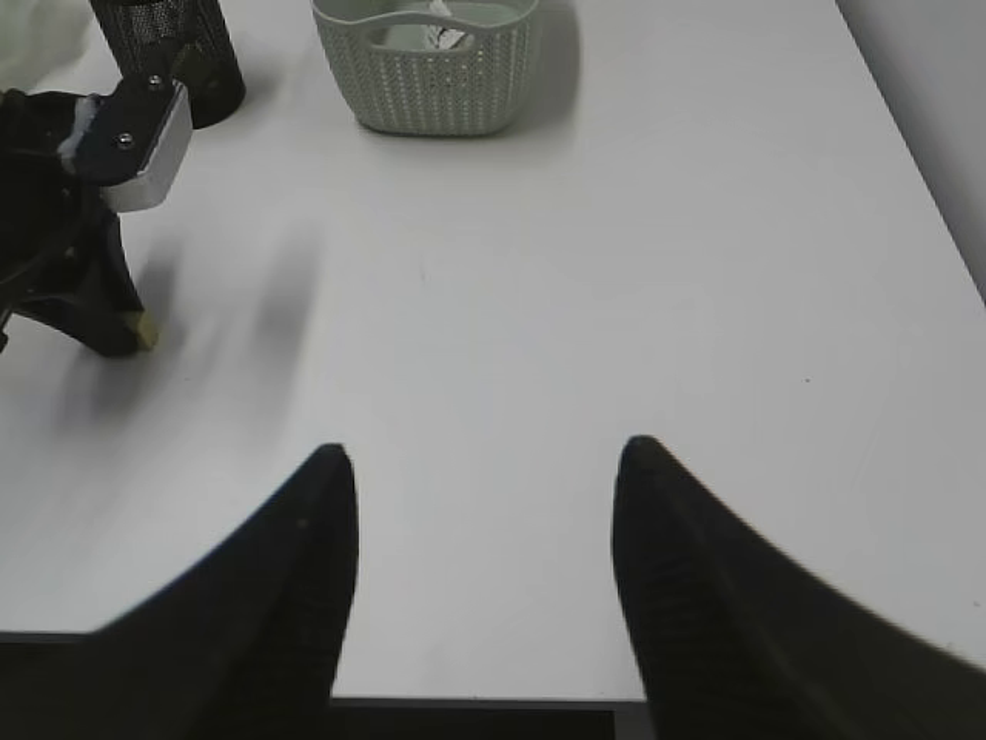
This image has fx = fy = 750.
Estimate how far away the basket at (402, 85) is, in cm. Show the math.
Actual size ≈ 13.2 cm
Edges: (332, 67), (535, 67)
Apparent size = 535 − 332 = 203 px
Distance = focal length × actual size / apparent size = 750 × 13.2 / 203 = 48.8 cm
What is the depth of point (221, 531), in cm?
35.3
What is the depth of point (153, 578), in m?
0.341
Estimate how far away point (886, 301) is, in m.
0.426
